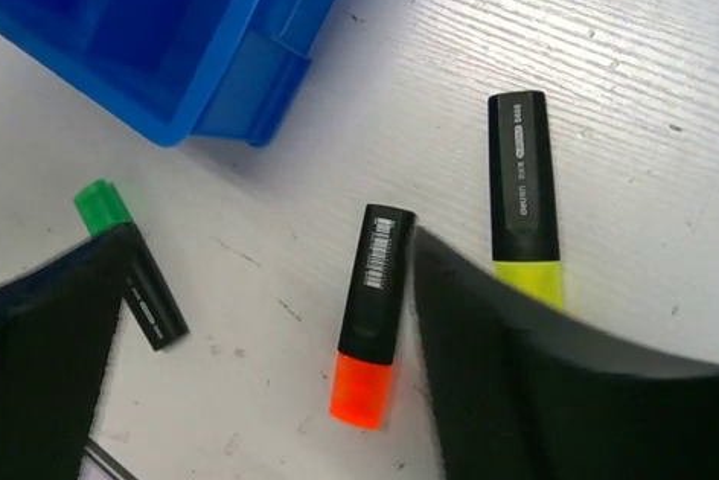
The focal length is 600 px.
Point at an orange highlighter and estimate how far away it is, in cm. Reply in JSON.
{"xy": [373, 311], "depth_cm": 27.9}
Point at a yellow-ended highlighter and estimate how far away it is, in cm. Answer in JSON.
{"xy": [523, 177], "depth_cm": 25.3}
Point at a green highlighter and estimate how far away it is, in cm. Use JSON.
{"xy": [102, 209], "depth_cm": 35.1}
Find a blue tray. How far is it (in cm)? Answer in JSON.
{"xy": [180, 22], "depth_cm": 34.2}
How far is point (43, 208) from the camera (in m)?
0.392
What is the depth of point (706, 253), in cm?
23.5
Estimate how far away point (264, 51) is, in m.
0.270
